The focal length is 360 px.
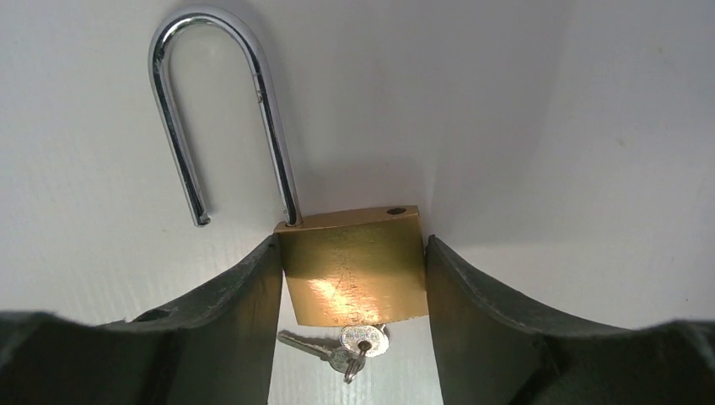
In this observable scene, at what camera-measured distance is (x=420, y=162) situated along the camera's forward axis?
0.142m

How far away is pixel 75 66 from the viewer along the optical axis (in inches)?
5.43

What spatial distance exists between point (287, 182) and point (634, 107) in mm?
132

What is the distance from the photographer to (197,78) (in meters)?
0.137

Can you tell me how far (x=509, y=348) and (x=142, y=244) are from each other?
0.525 feet

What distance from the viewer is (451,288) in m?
0.101

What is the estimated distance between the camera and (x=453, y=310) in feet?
0.328

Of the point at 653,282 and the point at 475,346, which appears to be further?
the point at 653,282

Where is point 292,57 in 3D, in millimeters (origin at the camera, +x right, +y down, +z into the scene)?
(-25, -53, 132)

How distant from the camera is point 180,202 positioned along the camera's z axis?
0.155 m

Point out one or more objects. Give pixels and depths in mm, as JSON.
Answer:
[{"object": "brass padlock", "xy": [354, 270], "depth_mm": 146}, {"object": "key", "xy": [364, 339], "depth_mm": 168}]

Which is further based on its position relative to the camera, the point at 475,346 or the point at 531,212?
the point at 531,212

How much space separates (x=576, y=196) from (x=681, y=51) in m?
0.058

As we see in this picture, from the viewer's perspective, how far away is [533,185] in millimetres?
142

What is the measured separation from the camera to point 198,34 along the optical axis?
5.17 inches

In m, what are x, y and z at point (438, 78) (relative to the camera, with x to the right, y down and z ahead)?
(0.028, -0.045, 0.131)

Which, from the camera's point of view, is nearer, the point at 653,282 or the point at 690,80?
the point at 690,80

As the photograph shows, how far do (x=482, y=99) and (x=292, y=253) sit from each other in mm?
93
